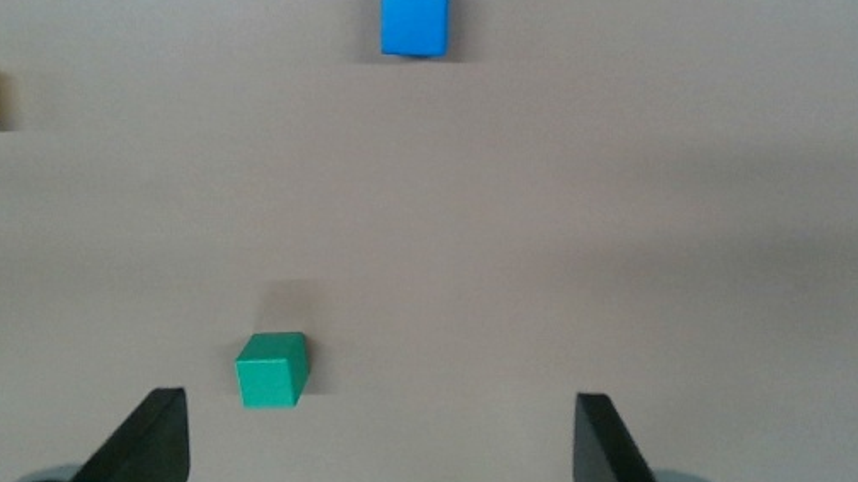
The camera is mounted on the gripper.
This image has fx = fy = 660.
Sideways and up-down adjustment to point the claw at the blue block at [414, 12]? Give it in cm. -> 0.1 cm to the right, then 13.8 cm up
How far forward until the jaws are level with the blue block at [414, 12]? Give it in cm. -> 35.1 cm
